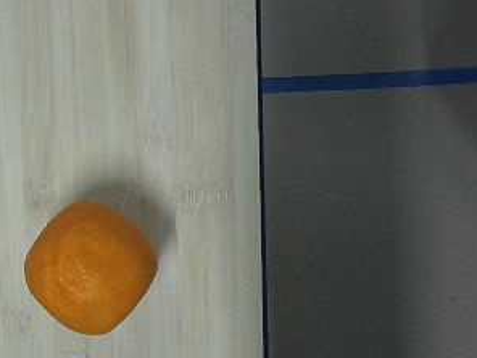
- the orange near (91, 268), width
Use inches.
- About 2.6 inches
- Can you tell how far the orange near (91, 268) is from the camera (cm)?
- About 41.7 centimeters
